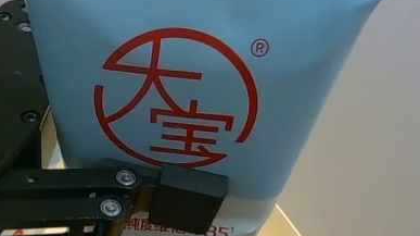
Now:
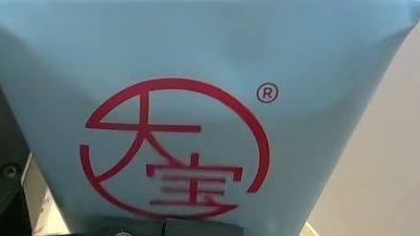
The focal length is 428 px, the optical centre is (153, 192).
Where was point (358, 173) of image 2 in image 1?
[339, 175]
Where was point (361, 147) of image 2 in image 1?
[344, 151]
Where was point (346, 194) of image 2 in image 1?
[327, 195]
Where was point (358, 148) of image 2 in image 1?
[341, 152]
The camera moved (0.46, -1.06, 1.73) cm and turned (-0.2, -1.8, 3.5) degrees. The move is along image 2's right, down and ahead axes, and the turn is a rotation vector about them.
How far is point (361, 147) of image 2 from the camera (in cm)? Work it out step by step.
In image 1: (344, 151)
Lens distortion: small
Without the rotation = (344, 151) rotated by (0.2, 1.8, -3.5) degrees = (357, 137)
Disparity in y = 137 - 147 = -10 px
Pixels from centre = 137 - 192 = -55 px
Depth = (focal length × move down - pixels from centre × move ahead) / disparity = (428 × (-1.06) - (-55) × 1.73) / (-10) = (-453.68 - (-95.15)) / (-10) = -358.53 / (-10) = 35.9 cm
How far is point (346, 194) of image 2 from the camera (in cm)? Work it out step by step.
In image 1: (327, 195)
Lens distortion: small
Without the rotation = (327, 195) rotated by (0.2, 1.8, -3.5) degrees = (343, 182)
Disparity in y = 182 - 194 = -12 px
Pixels from centre = 182 - 192 = -10 px
Depth = (focal length × move down - pixels from centre × move ahead) / disparity = (428 × (-1.06) - (-10) × 1.73) / (-12) = (-453.68 - (-17.3)) / (-12) = -436.38 / (-12) = 36.4 cm
